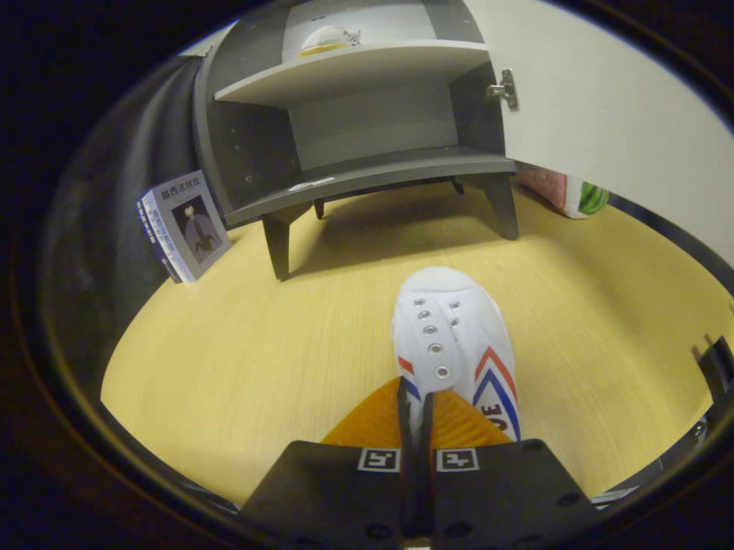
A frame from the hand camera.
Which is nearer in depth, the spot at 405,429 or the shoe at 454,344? spot at 405,429
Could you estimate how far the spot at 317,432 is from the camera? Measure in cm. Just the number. 16.2
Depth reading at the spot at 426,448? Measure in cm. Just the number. 7.4
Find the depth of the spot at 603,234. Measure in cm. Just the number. 25.8
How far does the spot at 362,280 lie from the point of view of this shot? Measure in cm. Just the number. 30.7
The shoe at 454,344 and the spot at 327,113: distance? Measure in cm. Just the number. 54.4
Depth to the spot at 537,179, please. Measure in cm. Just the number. 37.4
